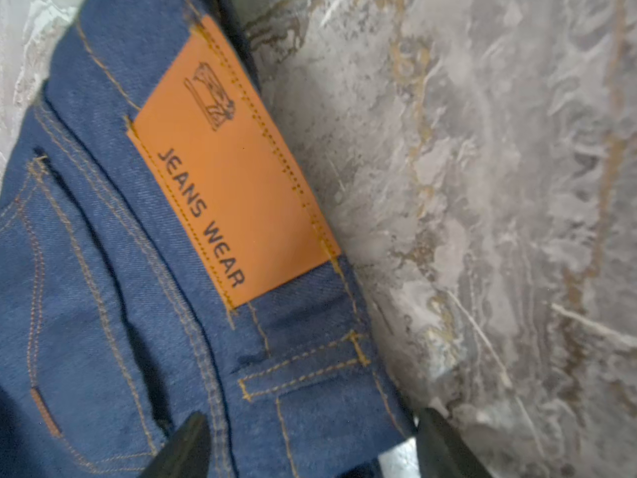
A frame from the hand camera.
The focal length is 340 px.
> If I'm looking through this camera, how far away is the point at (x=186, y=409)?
14.2 centimetres
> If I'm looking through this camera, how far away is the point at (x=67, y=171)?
14.2 centimetres
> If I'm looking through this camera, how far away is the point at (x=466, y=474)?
7.2 centimetres
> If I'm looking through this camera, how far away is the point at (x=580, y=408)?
7.7 centimetres
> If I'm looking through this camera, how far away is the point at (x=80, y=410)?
17.2 centimetres
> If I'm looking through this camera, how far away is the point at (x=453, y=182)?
8.4 centimetres
